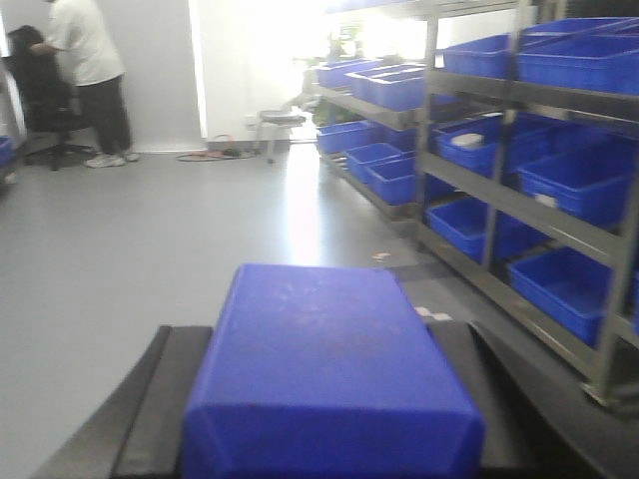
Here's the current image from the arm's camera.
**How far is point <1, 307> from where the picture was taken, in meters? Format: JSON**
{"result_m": 2.121}

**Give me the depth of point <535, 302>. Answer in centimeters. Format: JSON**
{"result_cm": 179.4}

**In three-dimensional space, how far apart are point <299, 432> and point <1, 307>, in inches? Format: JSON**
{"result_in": 97.7}

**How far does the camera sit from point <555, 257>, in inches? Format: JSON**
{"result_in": 76.9}

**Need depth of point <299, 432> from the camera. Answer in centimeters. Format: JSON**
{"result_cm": 6.8}

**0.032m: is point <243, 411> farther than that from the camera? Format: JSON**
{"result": true}

